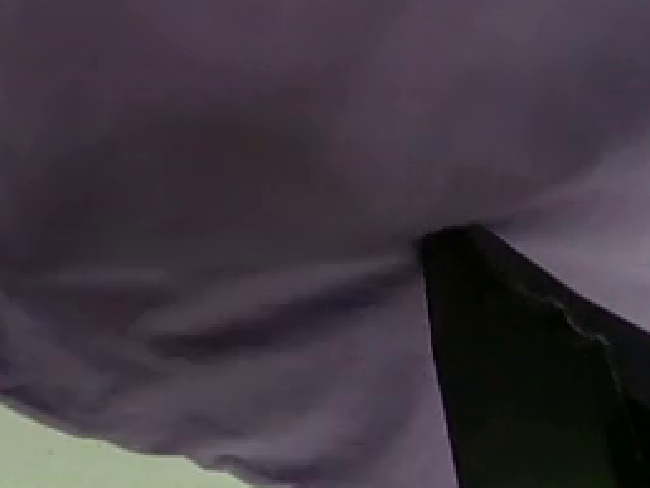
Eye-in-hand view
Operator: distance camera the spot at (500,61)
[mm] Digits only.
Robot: 120
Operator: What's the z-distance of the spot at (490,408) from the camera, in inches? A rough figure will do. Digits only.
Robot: 5
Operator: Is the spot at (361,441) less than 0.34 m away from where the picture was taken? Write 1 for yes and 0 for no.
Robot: 1
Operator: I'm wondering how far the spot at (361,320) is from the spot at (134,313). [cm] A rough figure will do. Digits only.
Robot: 3
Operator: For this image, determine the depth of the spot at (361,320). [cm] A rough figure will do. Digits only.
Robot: 15
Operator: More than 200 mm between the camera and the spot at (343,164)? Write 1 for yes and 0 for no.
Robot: 0
